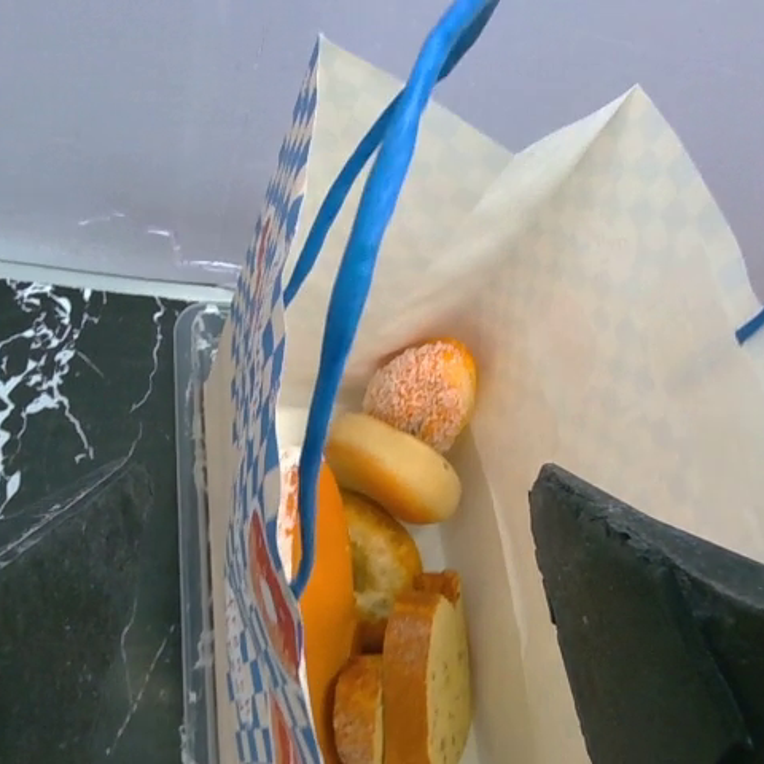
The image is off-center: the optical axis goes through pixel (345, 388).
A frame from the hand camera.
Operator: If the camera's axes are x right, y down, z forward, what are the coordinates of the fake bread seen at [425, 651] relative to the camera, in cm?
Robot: (3.9, 12.9, 33.6)
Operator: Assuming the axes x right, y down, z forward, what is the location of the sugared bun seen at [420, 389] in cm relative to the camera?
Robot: (4.2, 0.0, 38.9)
